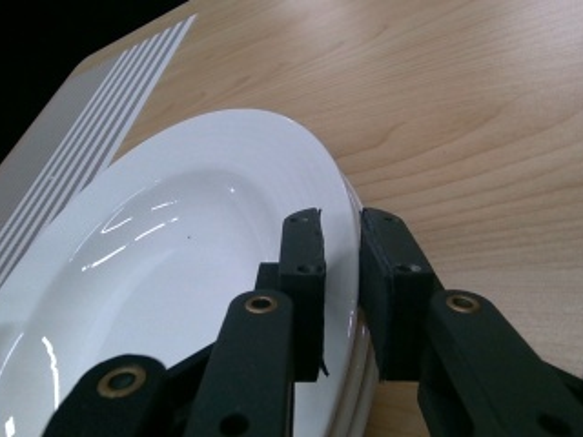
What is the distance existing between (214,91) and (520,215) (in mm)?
272

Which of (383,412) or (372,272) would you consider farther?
(383,412)

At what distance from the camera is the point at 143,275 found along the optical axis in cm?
20.8

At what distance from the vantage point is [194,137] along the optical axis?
197 millimetres

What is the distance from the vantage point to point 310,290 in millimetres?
74

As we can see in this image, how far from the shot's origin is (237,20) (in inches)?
16.03

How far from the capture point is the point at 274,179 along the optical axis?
0.152 m

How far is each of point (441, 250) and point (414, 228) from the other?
0.016 metres

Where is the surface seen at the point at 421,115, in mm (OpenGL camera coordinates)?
(66, 52, -198)

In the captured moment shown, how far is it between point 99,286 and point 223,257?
0.079 m

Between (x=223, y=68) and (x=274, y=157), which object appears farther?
(x=223, y=68)

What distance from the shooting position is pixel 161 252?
207mm

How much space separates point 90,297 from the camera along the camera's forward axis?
211 millimetres

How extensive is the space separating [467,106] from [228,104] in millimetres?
189

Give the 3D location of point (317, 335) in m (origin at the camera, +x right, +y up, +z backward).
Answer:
(0.005, -0.023, -0.077)

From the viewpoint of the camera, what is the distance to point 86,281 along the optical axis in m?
0.214

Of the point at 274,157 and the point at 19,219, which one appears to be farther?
the point at 19,219
